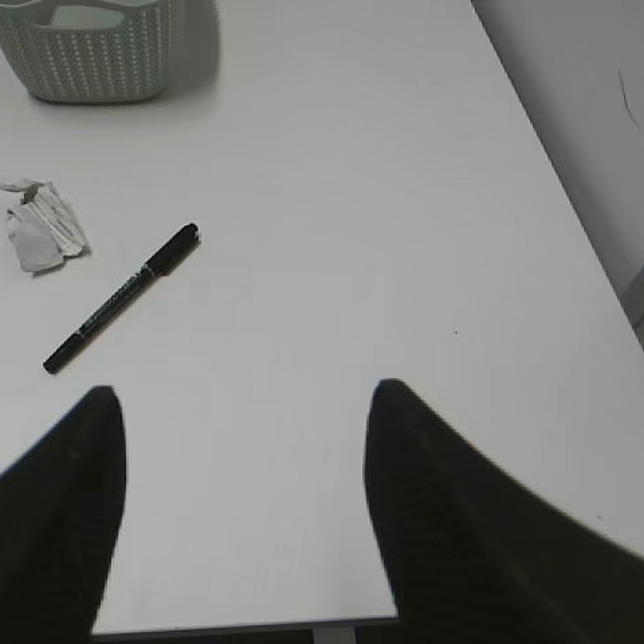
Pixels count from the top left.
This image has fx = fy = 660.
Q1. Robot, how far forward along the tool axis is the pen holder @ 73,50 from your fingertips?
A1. 42.0 cm.

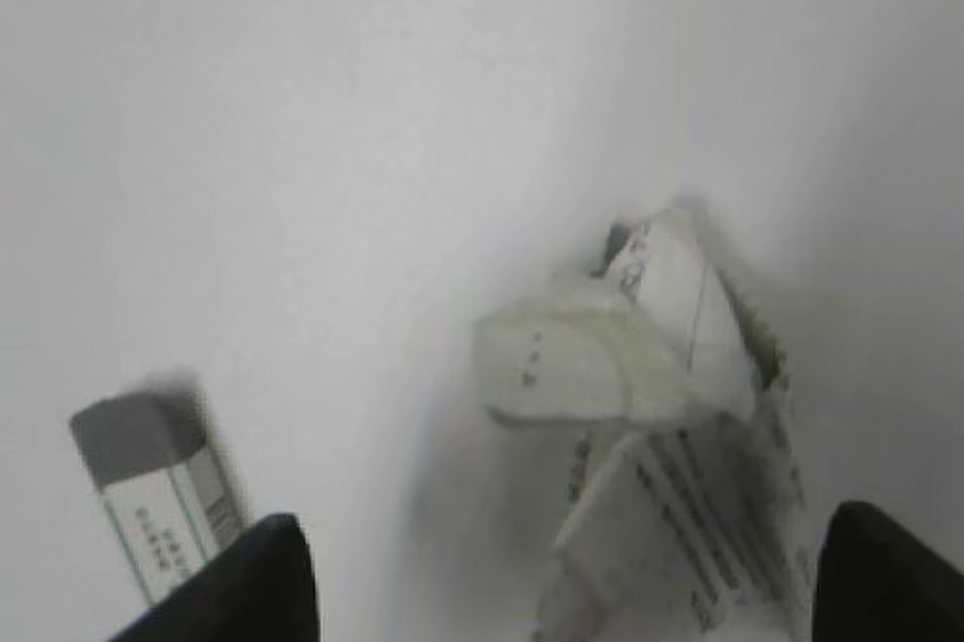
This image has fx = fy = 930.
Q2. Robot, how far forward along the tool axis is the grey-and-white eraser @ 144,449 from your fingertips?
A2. 3.2 cm.

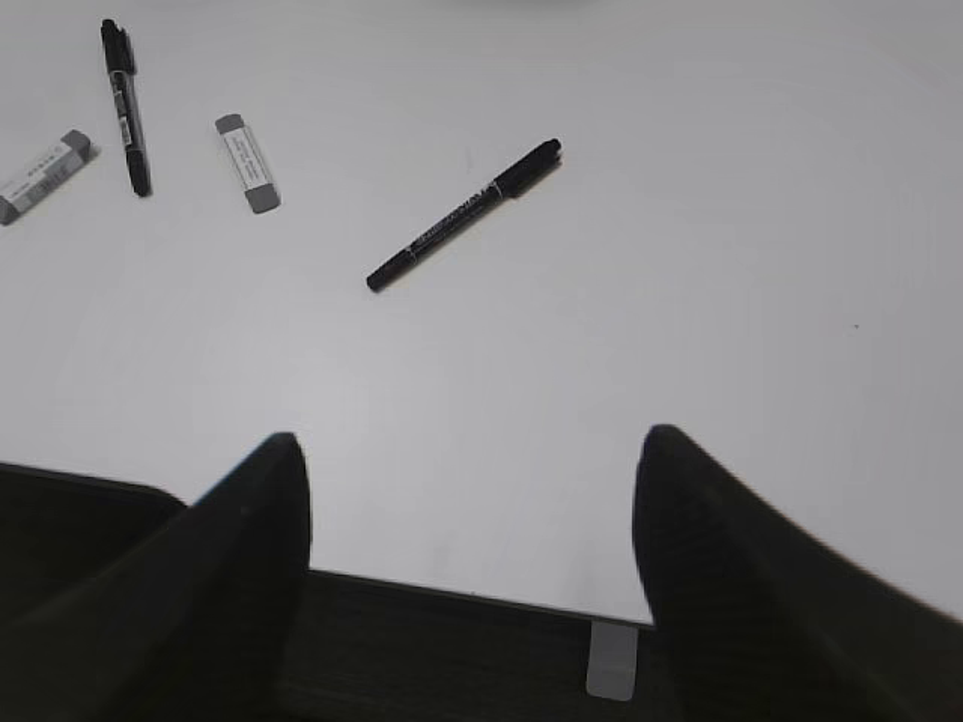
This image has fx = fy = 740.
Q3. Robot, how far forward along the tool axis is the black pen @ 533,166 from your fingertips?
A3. 30.9 cm.

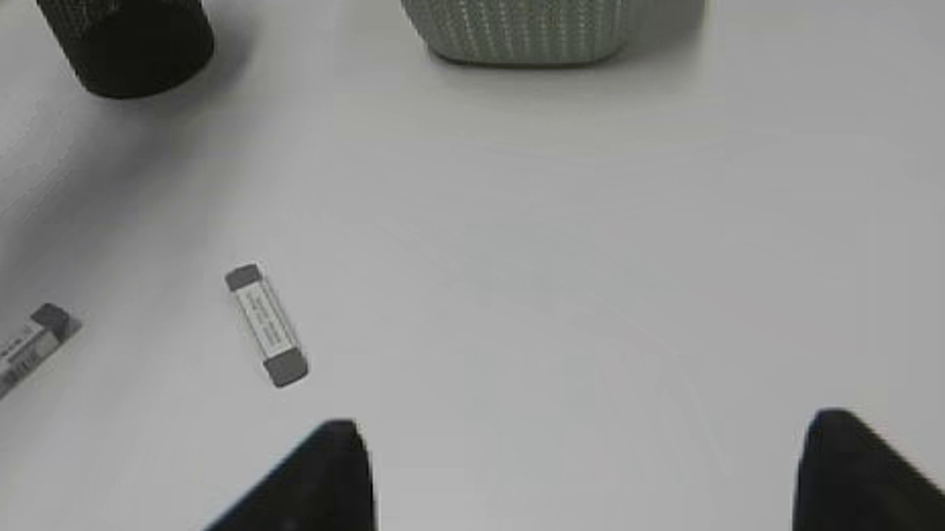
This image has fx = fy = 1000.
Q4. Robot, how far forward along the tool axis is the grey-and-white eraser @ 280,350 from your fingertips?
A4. 27.8 cm.

